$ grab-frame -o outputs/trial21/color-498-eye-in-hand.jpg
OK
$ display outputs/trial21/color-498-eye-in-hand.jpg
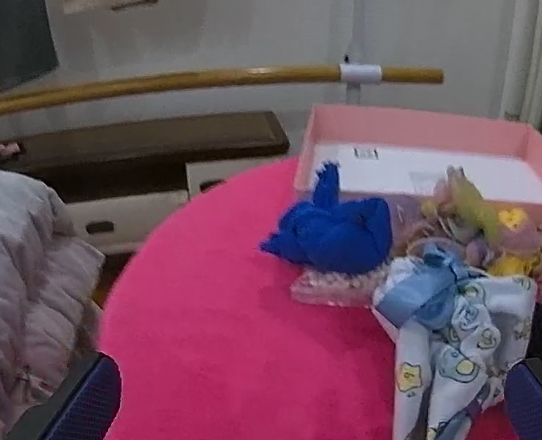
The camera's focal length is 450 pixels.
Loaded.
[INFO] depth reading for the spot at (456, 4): 1.41 m.
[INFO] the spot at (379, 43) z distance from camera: 1.47 m.
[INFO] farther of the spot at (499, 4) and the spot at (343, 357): The spot at (499, 4).
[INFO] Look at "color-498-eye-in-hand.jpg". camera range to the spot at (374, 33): 1.45 m.
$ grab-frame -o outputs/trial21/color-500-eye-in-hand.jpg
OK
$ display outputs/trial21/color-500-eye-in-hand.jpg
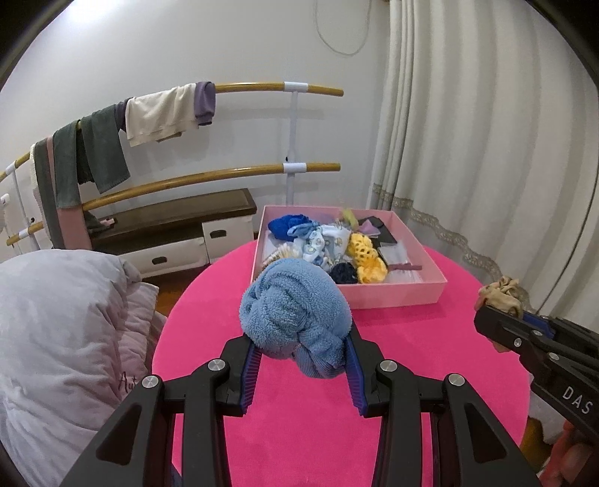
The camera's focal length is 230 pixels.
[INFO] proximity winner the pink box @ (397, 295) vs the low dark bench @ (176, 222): The pink box.
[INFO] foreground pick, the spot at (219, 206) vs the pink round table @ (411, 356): The pink round table @ (411, 356).
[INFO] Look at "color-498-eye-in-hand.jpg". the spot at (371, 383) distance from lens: 0.29 m.
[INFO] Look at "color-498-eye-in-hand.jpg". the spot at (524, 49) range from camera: 1.49 m.
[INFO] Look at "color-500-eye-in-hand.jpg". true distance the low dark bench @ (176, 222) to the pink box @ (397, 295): 1.43 m.
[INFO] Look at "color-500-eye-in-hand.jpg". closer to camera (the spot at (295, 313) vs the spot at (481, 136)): The spot at (295, 313).
